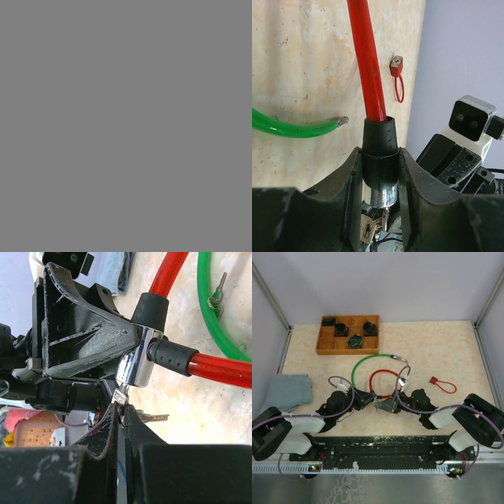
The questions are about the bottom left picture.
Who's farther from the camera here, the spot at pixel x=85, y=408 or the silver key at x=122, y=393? spot at pixel x=85, y=408
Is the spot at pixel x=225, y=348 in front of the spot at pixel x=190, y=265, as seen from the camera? Yes
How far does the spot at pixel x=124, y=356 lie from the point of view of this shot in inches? 5.3
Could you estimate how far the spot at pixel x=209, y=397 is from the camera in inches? 8.0
